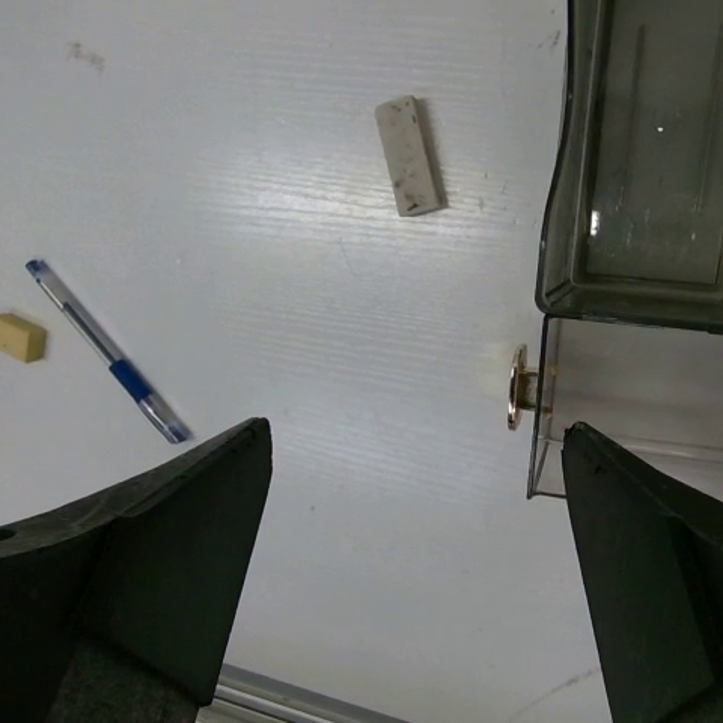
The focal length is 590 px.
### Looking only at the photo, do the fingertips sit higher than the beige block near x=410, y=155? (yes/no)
No

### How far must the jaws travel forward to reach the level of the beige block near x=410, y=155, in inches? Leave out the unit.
6.9

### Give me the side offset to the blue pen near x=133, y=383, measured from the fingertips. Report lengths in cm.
left 18.5

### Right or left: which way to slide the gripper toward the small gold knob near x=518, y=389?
right

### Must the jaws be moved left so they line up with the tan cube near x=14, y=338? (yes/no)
Yes

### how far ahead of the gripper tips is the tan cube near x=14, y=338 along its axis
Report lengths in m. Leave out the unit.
0.170

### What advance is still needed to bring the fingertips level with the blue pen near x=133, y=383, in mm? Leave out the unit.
141

